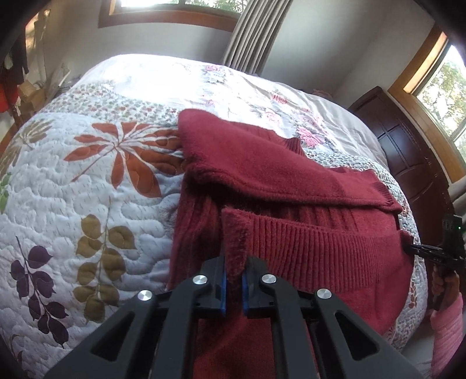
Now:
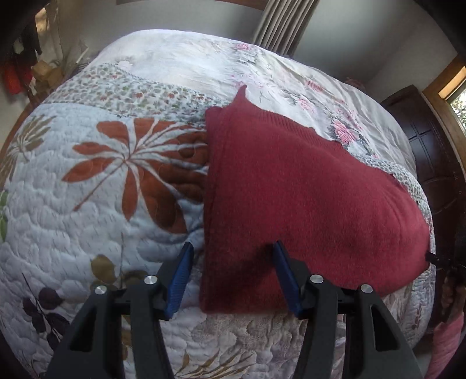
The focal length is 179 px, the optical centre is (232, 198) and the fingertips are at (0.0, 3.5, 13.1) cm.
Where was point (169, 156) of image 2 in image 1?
[148, 144]
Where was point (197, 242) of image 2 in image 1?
[169, 203]
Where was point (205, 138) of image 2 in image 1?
[177, 133]
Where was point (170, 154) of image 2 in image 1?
[149, 143]
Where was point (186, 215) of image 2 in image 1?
[161, 184]
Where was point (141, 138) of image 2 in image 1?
[127, 133]
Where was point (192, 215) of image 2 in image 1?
[165, 184]
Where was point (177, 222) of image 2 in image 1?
[153, 189]
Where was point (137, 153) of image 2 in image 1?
[124, 142]
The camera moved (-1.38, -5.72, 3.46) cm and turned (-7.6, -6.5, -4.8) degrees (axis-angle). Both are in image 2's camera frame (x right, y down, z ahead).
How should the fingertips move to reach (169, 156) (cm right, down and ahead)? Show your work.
Match in image 1: (148, 144)
Lens distortion: too large to triangulate
Estimated depth ≈ 15.2 cm
Right of the camera ≈ -5.8 cm
Down from the camera ≈ -3.8 cm
From the fingertips = (right, down, depth) - fingertips = (-5.8, -3.8, 15.2) - (0.0, 3.5, 13.1) = (-5.8, -7.3, 2.1) cm
Would the fingertips close on that exact spot? no
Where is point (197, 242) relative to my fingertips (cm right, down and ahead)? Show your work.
Match in image 1: (169, 203)
Lens distortion: small
With the camera's turn undone = (169, 203) rotated by (7.6, 6.5, 4.8) degrees = (191, 175)
Disparity in y = 175 - 242 = -67 px
Pixels from centre = 175 - 198 = -23 px
Depth = (focal length · move down - pixels from centre · move ahead) / disparity = (179 · (-5.72) - (-23) · 3.46) / (-67) = (-1023.88 - (-79.58)) / (-67) = -944.3 / (-67) = 14.1 cm
Right of the camera ≈ -2.9 cm
Down from the camera ≈ 3.6 cm
From the fingertips = (right, down, depth) - fingertips = (-2.9, 3.6, 14.1) - (0.0, 3.5, 13.1) = (-2.9, 0.1, 1.0) cm
Would the fingertips close on that exact spot? maybe
